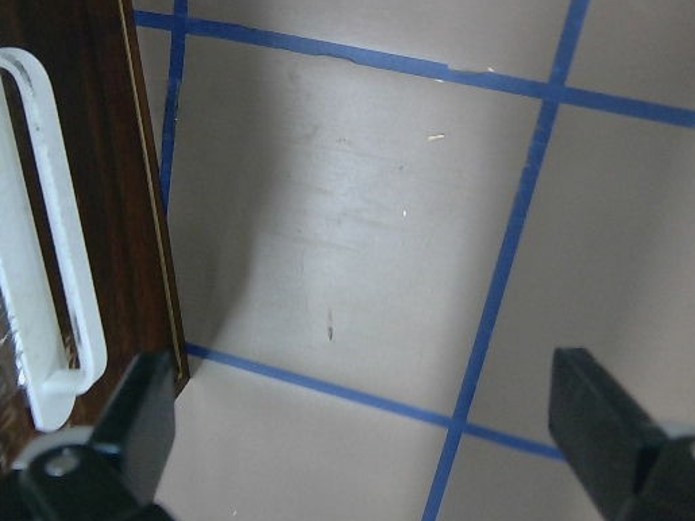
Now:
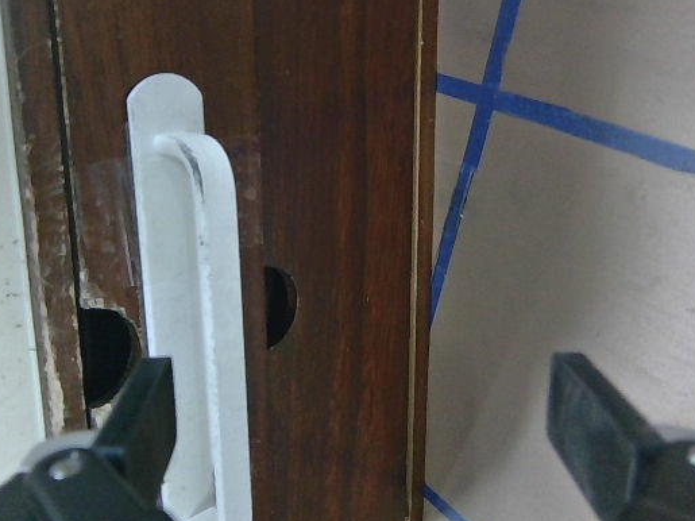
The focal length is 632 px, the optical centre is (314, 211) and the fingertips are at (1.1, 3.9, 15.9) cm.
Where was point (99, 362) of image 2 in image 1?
out of view
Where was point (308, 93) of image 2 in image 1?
[54, 22]
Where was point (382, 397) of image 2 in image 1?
[146, 275]
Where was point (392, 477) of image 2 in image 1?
[164, 341]
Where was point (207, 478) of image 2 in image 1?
[53, 343]
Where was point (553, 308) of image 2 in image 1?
[256, 167]
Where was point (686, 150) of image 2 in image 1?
[317, 41]
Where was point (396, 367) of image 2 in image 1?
[150, 248]
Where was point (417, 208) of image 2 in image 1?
[140, 116]
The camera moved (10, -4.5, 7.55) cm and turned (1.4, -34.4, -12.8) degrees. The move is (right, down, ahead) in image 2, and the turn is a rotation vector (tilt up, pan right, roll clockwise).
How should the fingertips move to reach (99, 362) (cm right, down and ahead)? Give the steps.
In image 1: out of view, so can't triangulate
Depth ≈ 23.3 cm
Right of the camera = (x − centre x) × depth / focal length = (99 − 314) × 23.3 / 632 = -7.9 cm
Down from the camera = (y − centre y) × depth / focal length = (362 − 211) × 23.3 / 632 = 5.6 cm
From the fingertips = (right, down, depth) − fingertips = (-7.9, 5.6, 23.3) − (1.1, 3.9, 15.9) = (-9.0, 1.7, 7.4) cm
Is that point where the fingertips would close? no
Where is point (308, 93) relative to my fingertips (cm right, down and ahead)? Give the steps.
In image 1: (54, 22)
Lens distortion: small
Corrected for the turn = (54, 22) rotated by (-1.4, 34.4, 12.8) degrees = (491, 37)
Shift in x = 491 − 308 = 183 px
Pixels from centre = 491 − 314 = 177 px
Depth = (focal length × move right − pixels from centre × move ahead) / shift = (632 × 10 − 177 × 7.55) / 183 = (6320 − 1336.35) / 183 = 4983.65 / 183 = 27.2 cm
Right of the camera = (x − centre x) × depth / focal length = (308 − 314) × 27.2 / 632 = -0.3 cm
Down from the camera = (y − centre y) × depth / focal length = (93 − 211) × 27.2 / 632 = -5.1 cm
From the fingertips = (right, down, depth) − fingertips = (-0.3, -5.1, 27.2) − (1.1, 3.9, 15.9) = (-1.4, -9.0, 11.3) cm
Is that point where the fingertips would close? no
